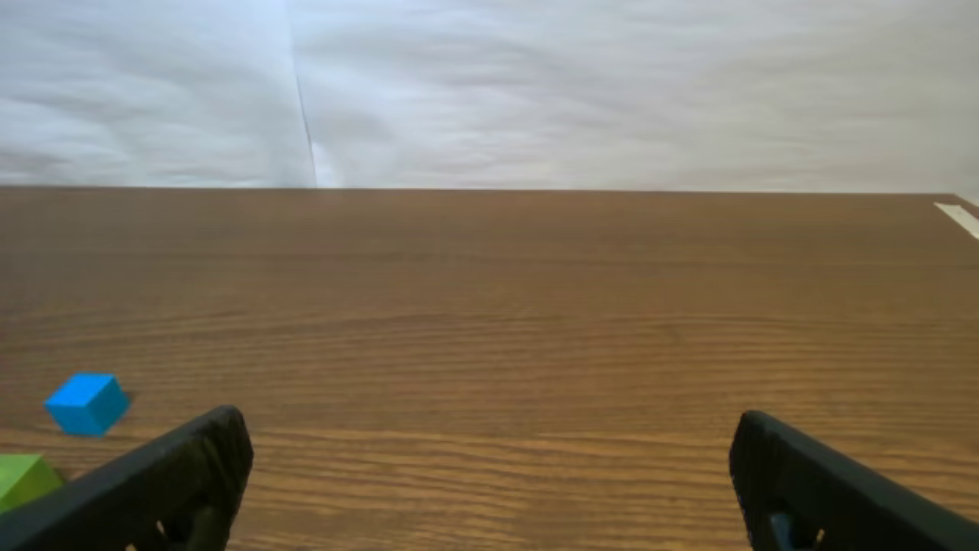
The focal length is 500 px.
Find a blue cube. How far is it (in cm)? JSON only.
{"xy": [84, 403], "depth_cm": 29.9}
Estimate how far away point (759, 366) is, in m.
0.367
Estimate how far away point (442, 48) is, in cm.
54.5
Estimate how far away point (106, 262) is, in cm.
48.8
